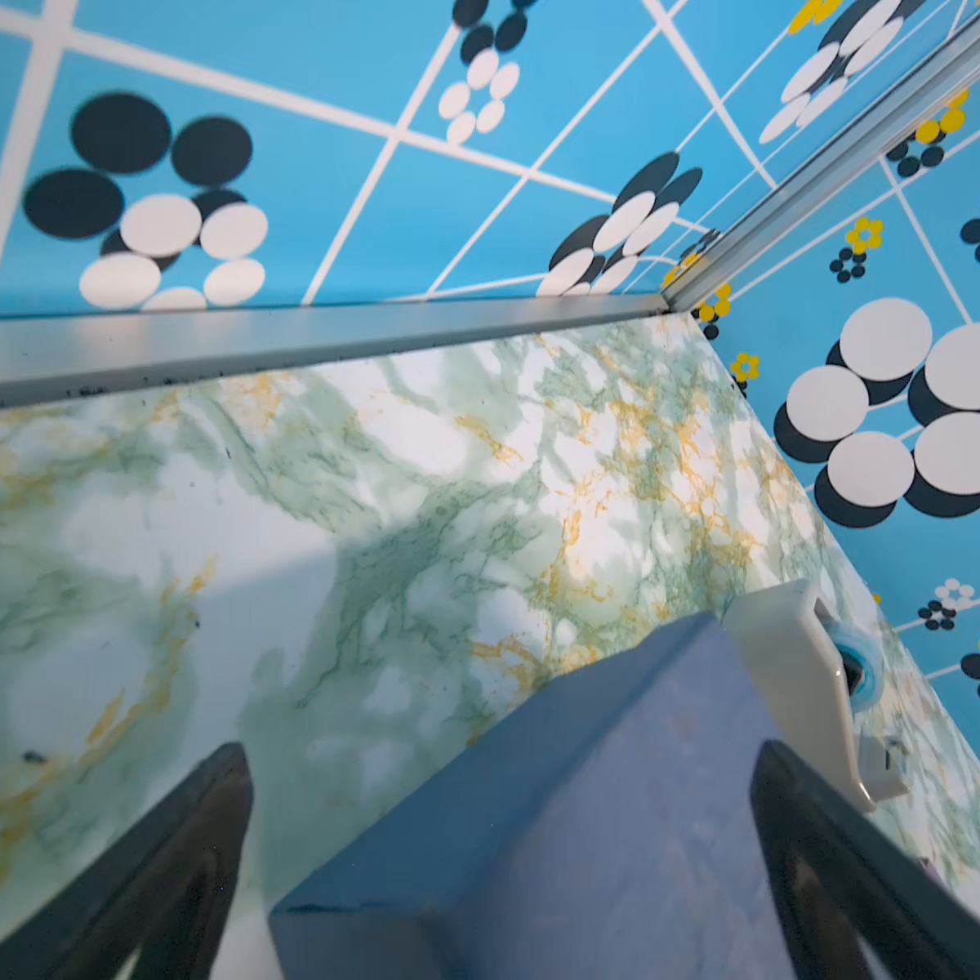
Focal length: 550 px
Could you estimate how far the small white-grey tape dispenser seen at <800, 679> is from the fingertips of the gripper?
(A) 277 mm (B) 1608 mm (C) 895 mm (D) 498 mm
(A)
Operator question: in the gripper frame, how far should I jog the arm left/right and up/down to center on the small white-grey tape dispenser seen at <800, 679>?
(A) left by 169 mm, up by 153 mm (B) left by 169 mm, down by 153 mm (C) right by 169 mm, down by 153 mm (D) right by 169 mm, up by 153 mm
(C)
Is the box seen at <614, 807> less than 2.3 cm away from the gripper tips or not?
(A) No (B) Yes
(A)
